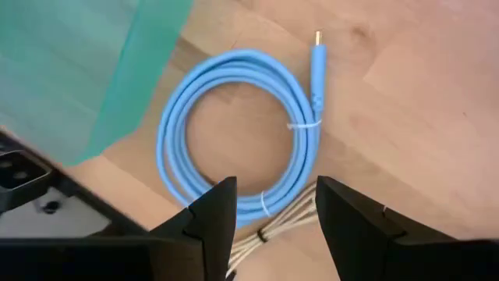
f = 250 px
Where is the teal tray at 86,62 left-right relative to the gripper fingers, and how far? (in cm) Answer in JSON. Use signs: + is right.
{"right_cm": -17.6}

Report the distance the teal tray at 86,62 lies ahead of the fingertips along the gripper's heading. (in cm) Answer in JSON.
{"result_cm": 16.8}

